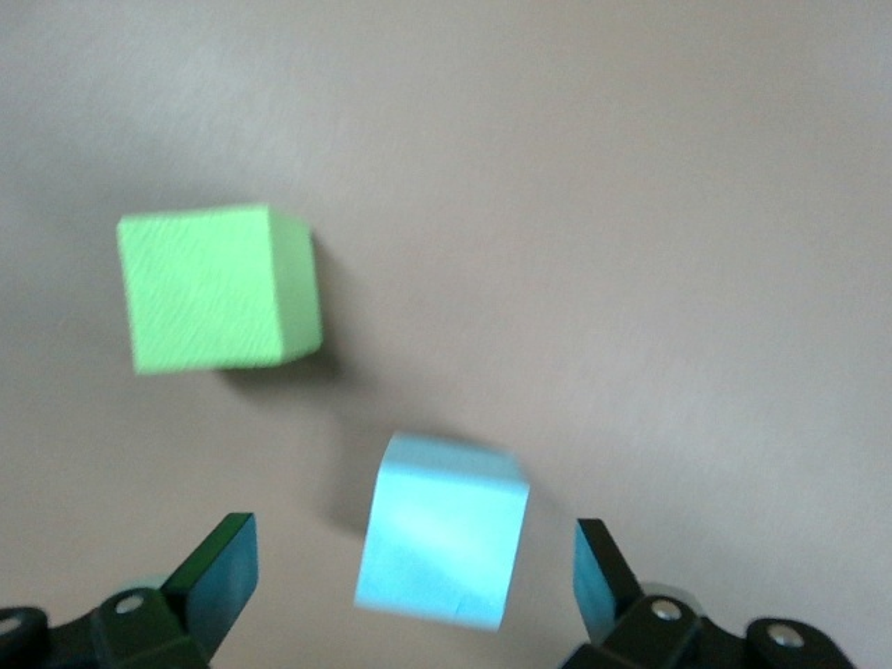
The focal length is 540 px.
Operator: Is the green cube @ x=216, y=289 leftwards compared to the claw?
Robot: yes
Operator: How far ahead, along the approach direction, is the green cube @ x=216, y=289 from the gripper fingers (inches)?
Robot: Roughly 2.1 inches.
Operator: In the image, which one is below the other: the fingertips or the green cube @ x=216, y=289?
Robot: The fingertips appear below the green cube @ x=216, y=289 in the image.
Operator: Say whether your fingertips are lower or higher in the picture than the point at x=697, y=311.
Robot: The fingertips are lower in the picture.
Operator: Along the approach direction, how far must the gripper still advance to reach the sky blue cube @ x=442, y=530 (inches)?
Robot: The sky blue cube @ x=442, y=530: 2.0 inches.
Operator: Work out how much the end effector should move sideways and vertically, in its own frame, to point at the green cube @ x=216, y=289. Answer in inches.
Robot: You'd move 3.2 inches to the left and 3.1 inches up.
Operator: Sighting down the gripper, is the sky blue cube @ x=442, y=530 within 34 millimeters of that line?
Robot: yes
